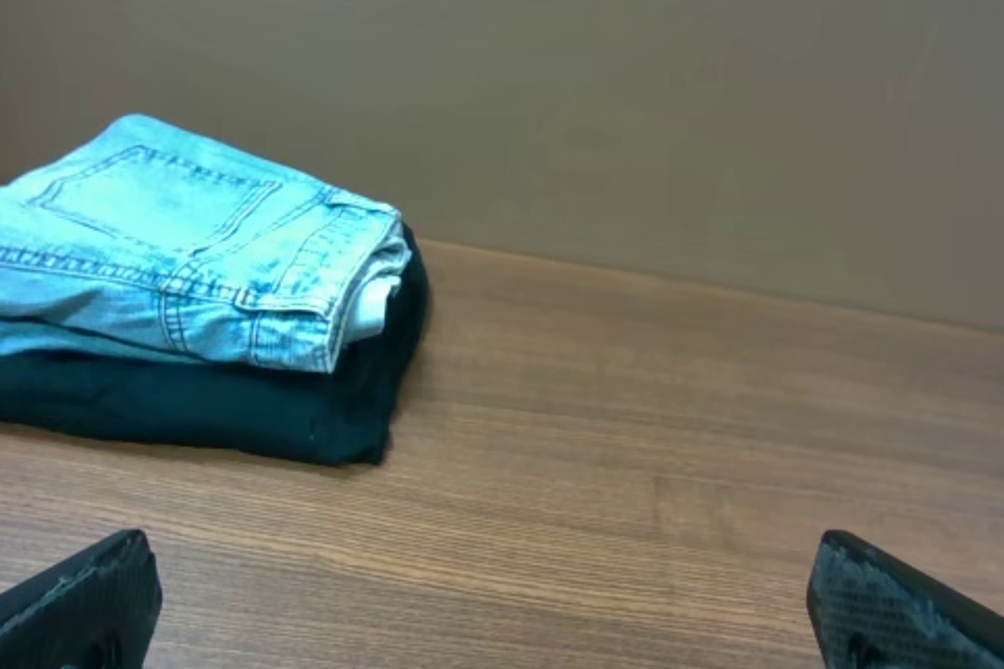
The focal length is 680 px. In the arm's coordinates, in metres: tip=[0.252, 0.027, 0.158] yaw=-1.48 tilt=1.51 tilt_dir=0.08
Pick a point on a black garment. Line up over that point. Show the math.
Black garment: at (296, 416)
Going straight down, the gripper lands: below the picture
Offset right in the picture ≈ -0.077 m
Offset up in the picture ≈ 0.211 m
Picture right, in the arm's axes = (cos(yaw), sin(yaw)) = (cos(-1.48), sin(-1.48)) = (0.091, -0.996)
Picture up, in the arm's axes = (-sin(yaw), cos(yaw)) = (0.996, 0.091)
Move = offset right × picture right + offset up × picture up = -0.077 × (0.091, -0.996) + 0.211 × (0.996, 0.091) = (0.203, 0.096) m
Goal = tip + move = (0.252, 0.027) + (0.203, 0.096) = (0.455, 0.123) m
Distance to move = √(0.203² + 0.096²) = 0.225 m
Lined up to begin with (within 0.02 m)? 0.225 ≥ 0.02, so no
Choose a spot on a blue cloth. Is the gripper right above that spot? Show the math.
Blue cloth: at (163, 250)
Going straight down, the gripper lands: below the picture
Offset right in the picture ≈ -0.168 m
Offset up in the picture ≈ 0.278 m
Picture right, in the arm's axes = (cos(yaw), sin(yaw)) = (cos(-1.48), sin(-1.48)) = (0.091, -0.996)
Picture up, in the arm's axes = (-sin(yaw), cos(yaw)) = (0.996, 0.091)
Move = offset right × picture right + offset up × picture up = -0.168 × (0.091, -0.996) + 0.278 × (0.996, 0.091) = (0.262, 0.193) m
Goal = tip + move = (0.252, 0.027) + (0.262, 0.193) = (0.514, 0.220) m
Distance to move = √(0.262² + 0.193²) = 0.325 m
Lined up (within 0.02 m)? 0.325 ≥ 0.02, so no
